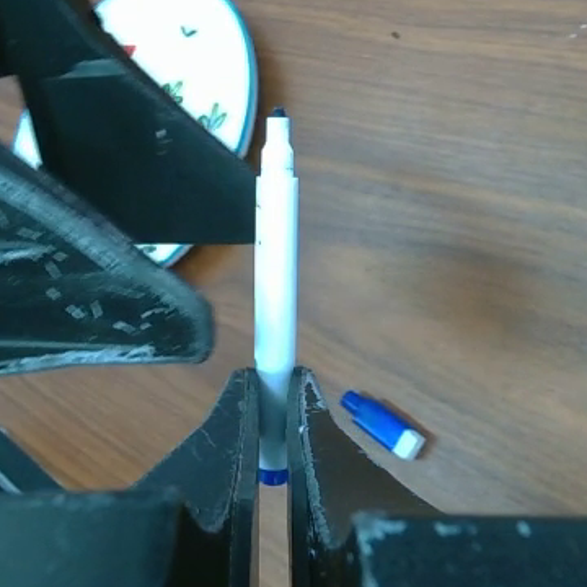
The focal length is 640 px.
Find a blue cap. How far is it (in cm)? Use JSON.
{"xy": [374, 419], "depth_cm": 27.9}
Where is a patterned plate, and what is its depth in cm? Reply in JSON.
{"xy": [181, 30], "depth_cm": 39.6}
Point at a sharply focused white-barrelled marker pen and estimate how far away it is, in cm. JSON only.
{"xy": [276, 185], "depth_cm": 13.4}
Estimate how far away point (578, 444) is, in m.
0.244
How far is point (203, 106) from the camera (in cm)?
37.6
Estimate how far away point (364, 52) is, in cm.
33.1
